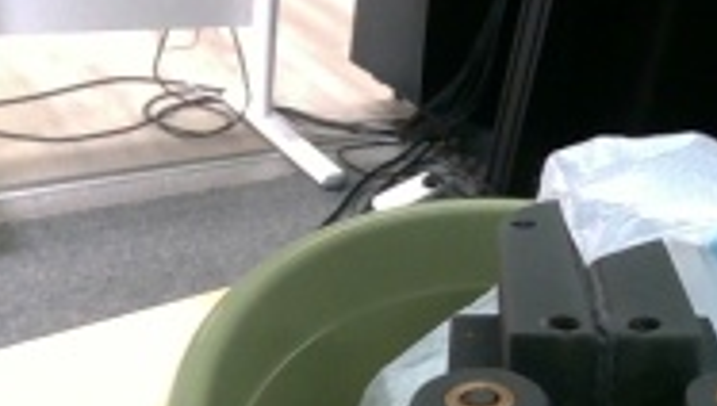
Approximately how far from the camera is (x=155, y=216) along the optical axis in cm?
181.1

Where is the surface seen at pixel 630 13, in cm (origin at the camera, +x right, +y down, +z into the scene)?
(52.1, -36.5, 157.1)

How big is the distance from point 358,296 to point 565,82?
146.9 cm

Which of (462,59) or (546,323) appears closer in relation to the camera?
(546,323)

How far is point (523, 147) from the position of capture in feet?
5.612

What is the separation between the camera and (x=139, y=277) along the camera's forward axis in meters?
1.621

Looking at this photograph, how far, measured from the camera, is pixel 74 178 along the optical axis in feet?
6.229

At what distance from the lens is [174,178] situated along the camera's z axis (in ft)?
6.391

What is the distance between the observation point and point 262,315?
0.232m

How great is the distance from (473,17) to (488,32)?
114mm

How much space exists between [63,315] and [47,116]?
75.7cm

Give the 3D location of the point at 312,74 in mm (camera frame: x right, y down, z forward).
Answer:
(-121, -377, 2619)

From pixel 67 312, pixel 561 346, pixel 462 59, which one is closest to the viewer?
pixel 561 346

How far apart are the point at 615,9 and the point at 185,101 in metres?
1.160

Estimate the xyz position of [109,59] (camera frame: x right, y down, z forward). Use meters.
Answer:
(-0.647, -0.375, 2.459)

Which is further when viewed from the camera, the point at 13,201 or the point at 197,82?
the point at 197,82

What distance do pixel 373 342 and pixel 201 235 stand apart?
1.522 metres

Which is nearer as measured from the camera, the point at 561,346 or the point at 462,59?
the point at 561,346

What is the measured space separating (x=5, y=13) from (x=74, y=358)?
1502 millimetres

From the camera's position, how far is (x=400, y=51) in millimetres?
2102

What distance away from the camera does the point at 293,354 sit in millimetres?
246

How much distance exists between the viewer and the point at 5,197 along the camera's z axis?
71.07 inches

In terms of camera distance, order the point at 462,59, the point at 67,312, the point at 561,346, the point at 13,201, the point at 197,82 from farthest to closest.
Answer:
the point at 197,82, the point at 462,59, the point at 13,201, the point at 67,312, the point at 561,346
